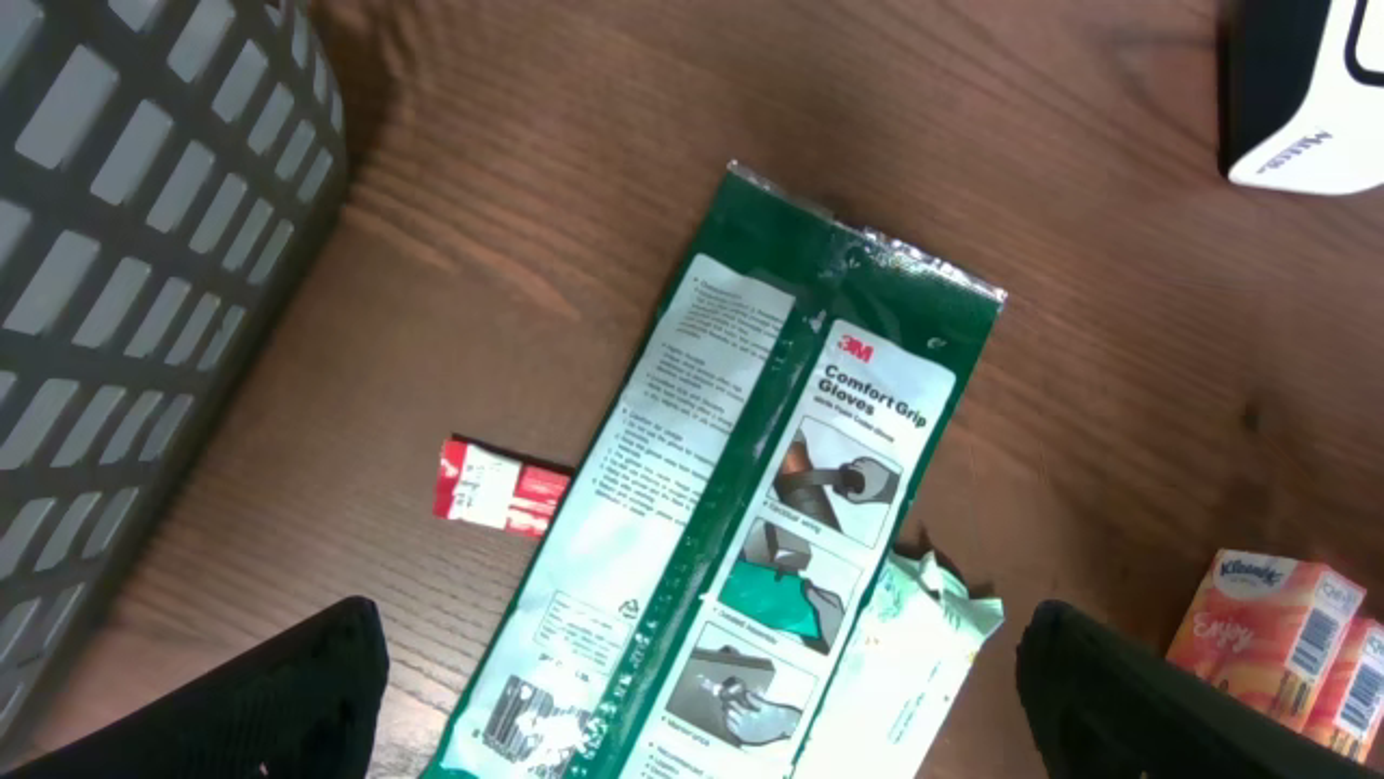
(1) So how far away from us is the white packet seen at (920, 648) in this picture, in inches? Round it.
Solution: The depth is 12 in.
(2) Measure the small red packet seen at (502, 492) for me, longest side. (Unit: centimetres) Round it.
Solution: Probably 5 cm.
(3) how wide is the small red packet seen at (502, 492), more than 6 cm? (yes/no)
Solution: no
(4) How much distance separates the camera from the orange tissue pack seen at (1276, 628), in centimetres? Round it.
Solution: The camera is 30 cm from the orange tissue pack seen at (1276, 628).
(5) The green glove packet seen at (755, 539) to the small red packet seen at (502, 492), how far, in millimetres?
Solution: It comes to 110 mm.
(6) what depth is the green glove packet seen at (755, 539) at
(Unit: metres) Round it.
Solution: Roughly 0.29 m.
